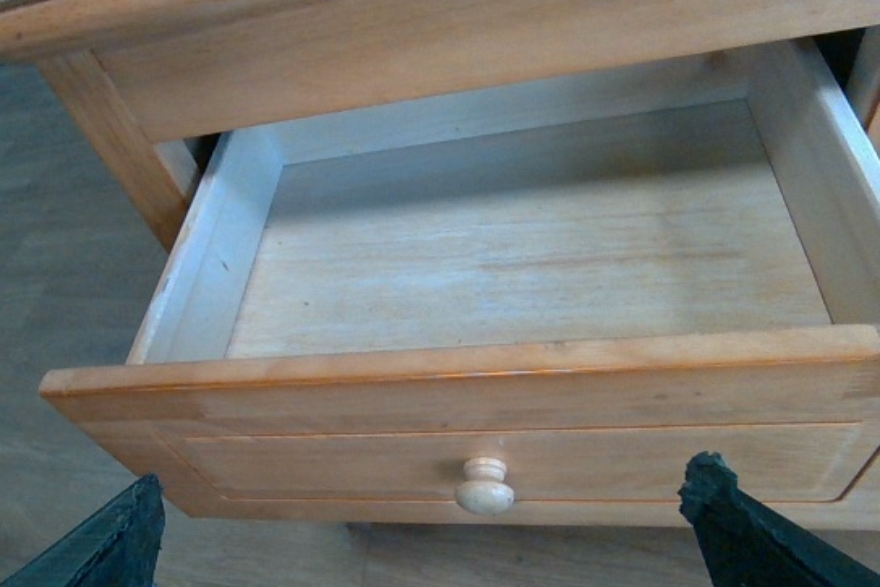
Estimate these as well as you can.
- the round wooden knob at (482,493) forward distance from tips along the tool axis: 12.3 centimetres
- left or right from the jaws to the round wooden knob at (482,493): Right
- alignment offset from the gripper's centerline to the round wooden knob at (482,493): Right 4.1 centimetres, down 11.5 centimetres
